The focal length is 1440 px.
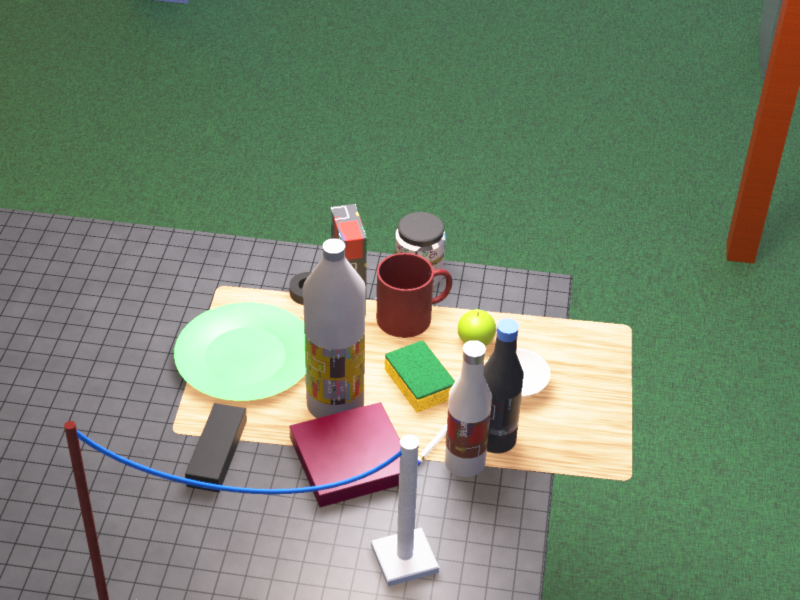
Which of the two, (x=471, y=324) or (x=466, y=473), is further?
(x=471, y=324)

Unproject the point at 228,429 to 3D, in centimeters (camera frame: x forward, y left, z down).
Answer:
(209.2, 25.0, 18.9)

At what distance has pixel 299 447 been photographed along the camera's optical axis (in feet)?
6.797

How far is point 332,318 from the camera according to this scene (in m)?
2.000

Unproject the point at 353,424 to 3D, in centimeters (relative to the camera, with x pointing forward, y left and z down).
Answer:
(210.7, 6.8, 18.3)

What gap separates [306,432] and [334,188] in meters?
1.673

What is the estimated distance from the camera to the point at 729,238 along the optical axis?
138.37 inches

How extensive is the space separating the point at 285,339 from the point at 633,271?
143.6 cm

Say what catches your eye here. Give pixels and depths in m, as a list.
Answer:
- mug [411, 303]: 2.235 m

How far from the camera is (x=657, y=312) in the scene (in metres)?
3.379

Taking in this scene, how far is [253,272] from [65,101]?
1.771 m

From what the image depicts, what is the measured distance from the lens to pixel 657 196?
12.148 feet

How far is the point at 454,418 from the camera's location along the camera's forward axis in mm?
2004

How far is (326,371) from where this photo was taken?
207.3 cm

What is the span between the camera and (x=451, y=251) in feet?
11.560

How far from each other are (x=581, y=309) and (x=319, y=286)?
1.496 metres

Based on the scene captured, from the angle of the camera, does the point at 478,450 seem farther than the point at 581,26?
No

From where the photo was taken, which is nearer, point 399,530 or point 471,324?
point 399,530
